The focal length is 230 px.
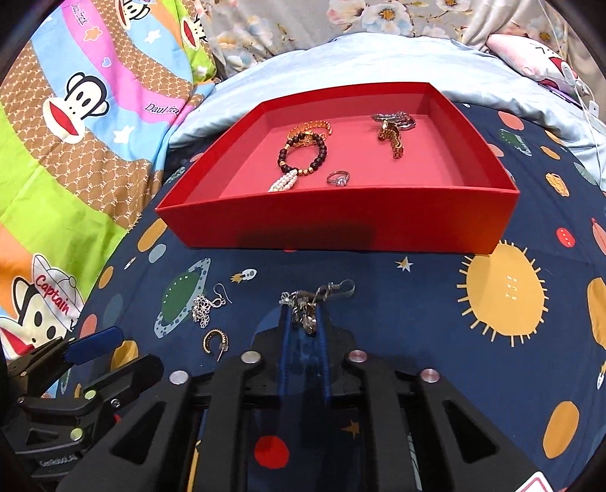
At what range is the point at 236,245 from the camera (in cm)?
17.0

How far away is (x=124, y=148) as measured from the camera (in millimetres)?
370

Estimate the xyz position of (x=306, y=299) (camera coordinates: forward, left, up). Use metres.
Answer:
(0.133, -0.001, -0.026)

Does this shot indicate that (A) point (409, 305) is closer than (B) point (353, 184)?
Yes

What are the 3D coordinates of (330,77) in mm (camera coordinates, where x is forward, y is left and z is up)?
(350, -49, 336)

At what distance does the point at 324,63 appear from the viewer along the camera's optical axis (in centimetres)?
49.7

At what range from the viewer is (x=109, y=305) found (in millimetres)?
188

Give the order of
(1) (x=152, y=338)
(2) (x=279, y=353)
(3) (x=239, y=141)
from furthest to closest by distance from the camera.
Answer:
(3) (x=239, y=141) → (1) (x=152, y=338) → (2) (x=279, y=353)

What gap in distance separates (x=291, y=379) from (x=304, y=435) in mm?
32

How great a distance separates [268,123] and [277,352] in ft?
1.076

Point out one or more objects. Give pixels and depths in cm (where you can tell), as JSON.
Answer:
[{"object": "watch", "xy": [392, 131], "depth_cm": 20.8}, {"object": "dark bead bracelet", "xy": [303, 153]}, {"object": "ring", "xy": [338, 178]}, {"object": "silver dangling earring", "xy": [303, 309], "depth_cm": 12.8}, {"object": "gold hoop earring", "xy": [216, 341]}, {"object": "pale blue pillow", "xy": [360, 61], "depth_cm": 43.6}]

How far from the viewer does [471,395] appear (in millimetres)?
77

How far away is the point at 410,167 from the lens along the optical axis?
0.183 m

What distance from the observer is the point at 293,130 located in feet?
0.912

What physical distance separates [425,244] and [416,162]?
105 millimetres

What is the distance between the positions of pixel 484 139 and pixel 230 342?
1.053 ft

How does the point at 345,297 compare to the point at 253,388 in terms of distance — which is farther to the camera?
the point at 345,297

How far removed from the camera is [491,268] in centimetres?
10.9
